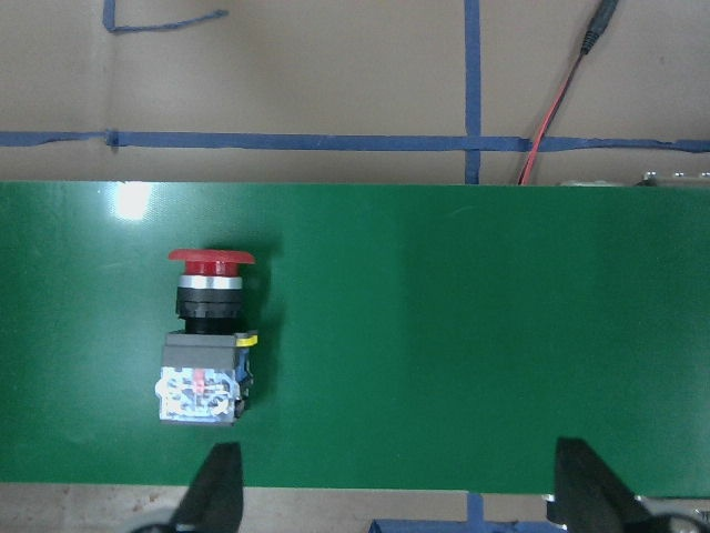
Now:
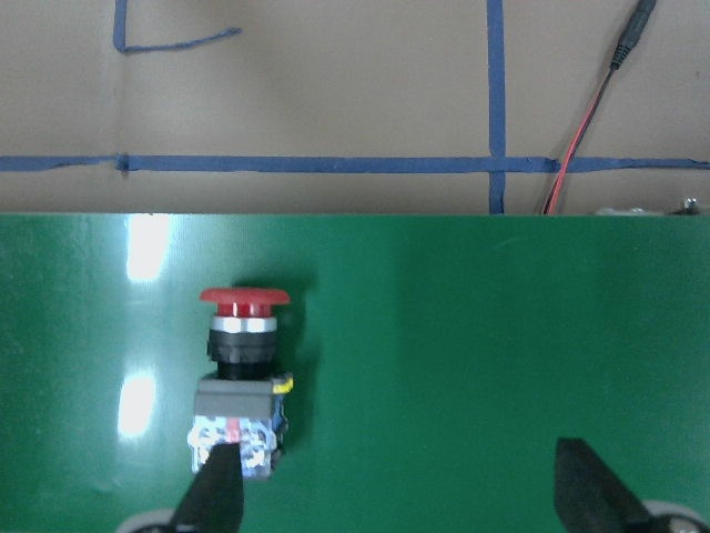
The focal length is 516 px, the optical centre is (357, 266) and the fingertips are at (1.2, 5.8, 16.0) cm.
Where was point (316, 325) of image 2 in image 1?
[281, 288]
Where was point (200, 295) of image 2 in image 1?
[168, 256]
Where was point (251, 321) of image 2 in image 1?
[217, 279]
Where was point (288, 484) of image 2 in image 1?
[253, 433]
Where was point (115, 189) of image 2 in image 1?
[104, 163]
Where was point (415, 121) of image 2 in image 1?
[395, 102]
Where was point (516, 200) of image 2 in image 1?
[490, 176]
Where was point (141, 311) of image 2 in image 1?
[113, 273]
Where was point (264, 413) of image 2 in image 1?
[228, 365]
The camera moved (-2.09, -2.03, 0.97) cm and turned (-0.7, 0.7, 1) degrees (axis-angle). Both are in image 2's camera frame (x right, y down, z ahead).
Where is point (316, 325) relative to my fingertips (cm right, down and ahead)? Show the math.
Match in image 1: (281, 288)
Lens distortion: small
Corrected for the turn = (281, 288) rotated by (0.7, -0.7, -1) degrees = (275, 283)
Shift in y = 283 − 325 = -42 px
Pixels from centre = 283 − 266 = 17 px
Depth = (focal length × move down − pixels from centre × move ahead) ÷ shift = (516 × (-2.03) − 17 × 0.97) ÷ (-42) = (-1047.48 − 16.49) ÷ (-42) = -1063.97 ÷ (-42) = 25.3 cm
Right of the camera = (x − centre x) × depth ÷ focal length = (316 − 357) × 25.3 ÷ 516 = -2.0 cm
Down from the camera = (y − centre y) × depth ÷ focal length = (325 − 266) × 25.3 ÷ 516 = 2.9 cm
Offset = (right, down, depth) − fingertips = (-2.0, 2.9, 25.3) − (1.2, 5.8, 16.0) = (-3.2, -2.9, 9.3) cm
Would closing now pinch that exact spot? no
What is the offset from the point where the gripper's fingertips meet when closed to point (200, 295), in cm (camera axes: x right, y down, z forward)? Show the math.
Match in image 1: (168, 256)
Lens distortion: small
Corrected for the turn = (168, 256) rotated by (0.7, -0.7, -1) degrees = (161, 253)
Shift in y = 253 − 295 = -42 px
Pixels from centre = 253 − 266 = -13 px
Depth = (focal length × move down − pixels from centre × move ahead) ÷ shift = (516 × (-2.03) − (-13) × 0.97) ÷ (-42) = (-1047.48 − (-12.61)) ÷ (-42) = -1034.87 ÷ (-42) = 24.6 cm
Right of the camera = (x − centre x) × depth ÷ focal length = (200 − 357) × 24.6 ÷ 516 = -7.5 cm
Down from the camera = (y − centre y) × depth ÷ focal length = (295 − 266) × 24.6 ÷ 516 = 1.4 cm
Offset = (right, down, depth) − fingertips = (-7.5, 1.4, 24.6) − (1.2, 5.8, 16.0) = (-8.7, -4.4, 8.6) cm
Would closing now pinch that exact spot? no
